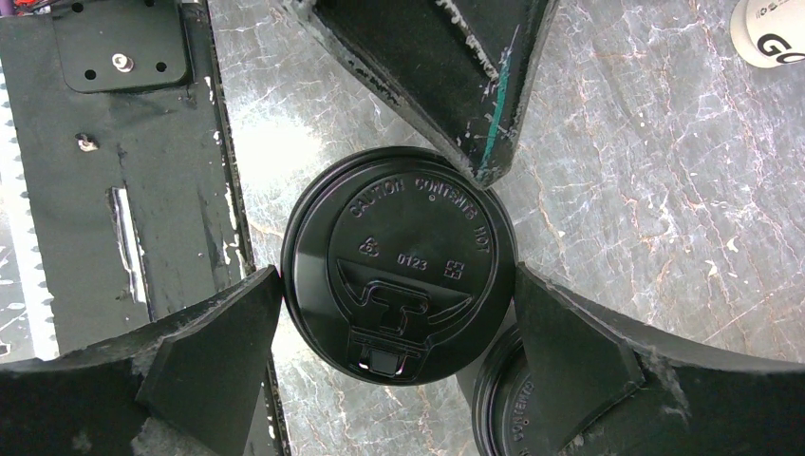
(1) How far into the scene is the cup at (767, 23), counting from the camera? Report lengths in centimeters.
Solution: 28.7
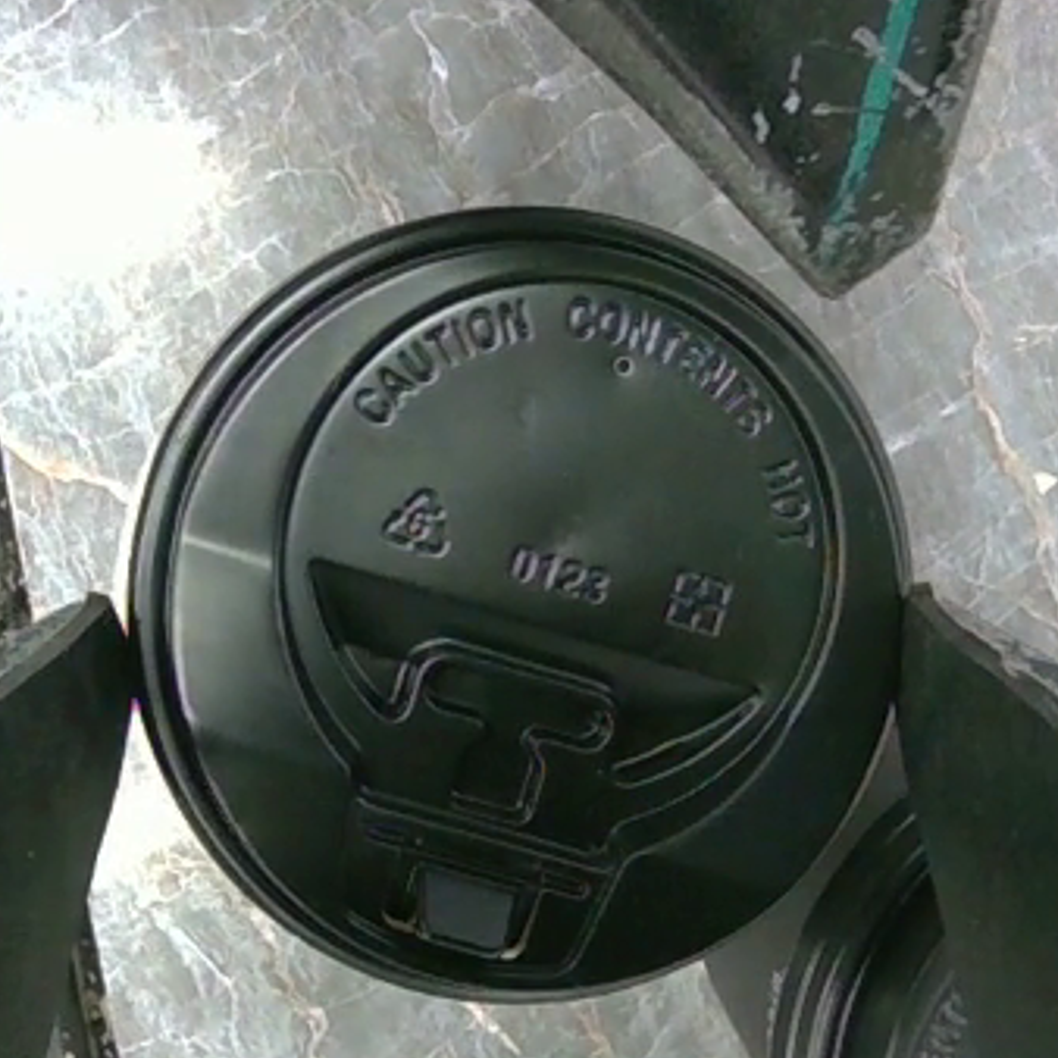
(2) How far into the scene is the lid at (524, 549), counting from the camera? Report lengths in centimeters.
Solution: 14.0
